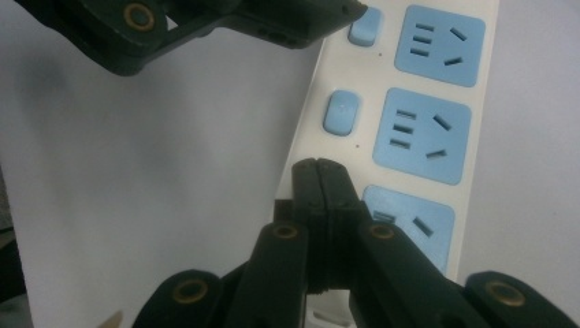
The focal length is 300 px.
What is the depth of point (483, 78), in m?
0.121
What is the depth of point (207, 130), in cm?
14.8
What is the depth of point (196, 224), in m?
0.137
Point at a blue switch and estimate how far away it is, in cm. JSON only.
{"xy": [344, 104], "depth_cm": 11.8}
